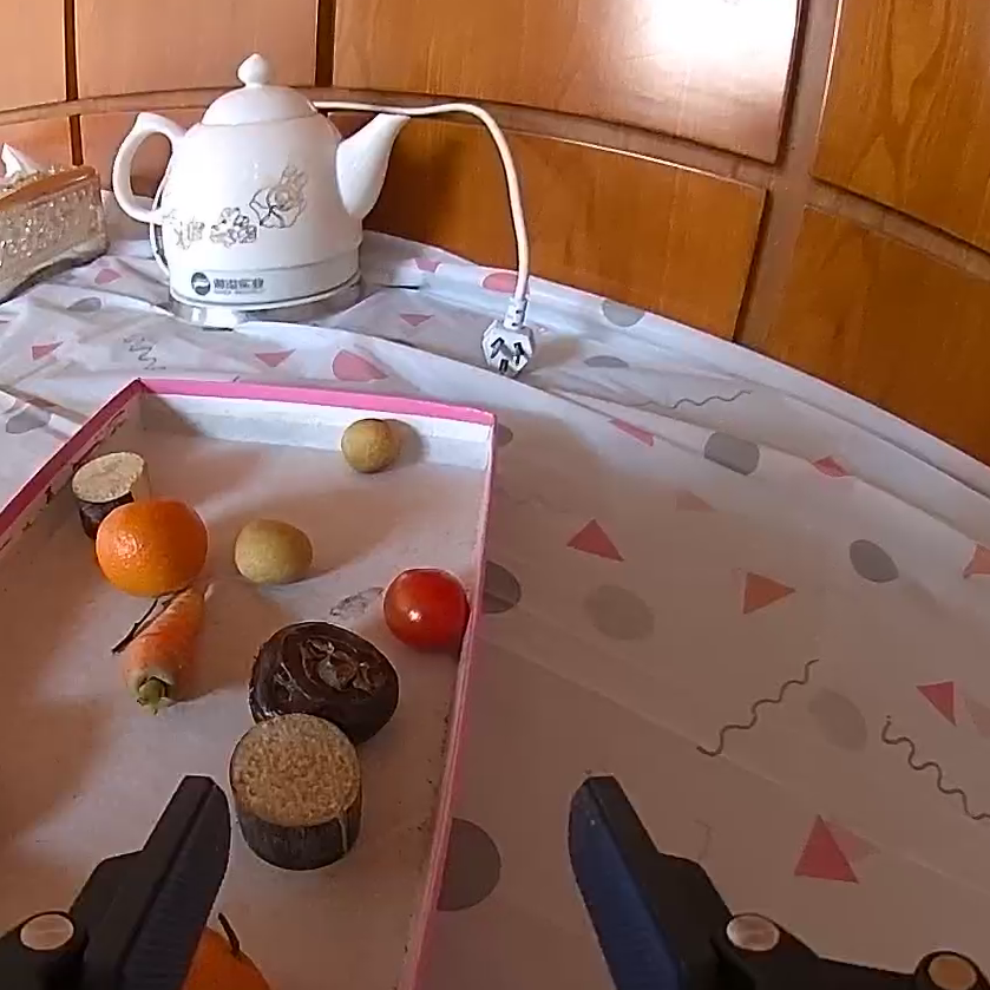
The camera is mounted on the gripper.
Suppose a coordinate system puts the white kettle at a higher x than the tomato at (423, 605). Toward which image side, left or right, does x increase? left
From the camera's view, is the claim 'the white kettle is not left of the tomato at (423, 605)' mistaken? yes
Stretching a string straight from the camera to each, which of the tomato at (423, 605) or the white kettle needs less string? the tomato
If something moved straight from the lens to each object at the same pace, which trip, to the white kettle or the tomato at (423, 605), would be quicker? the tomato
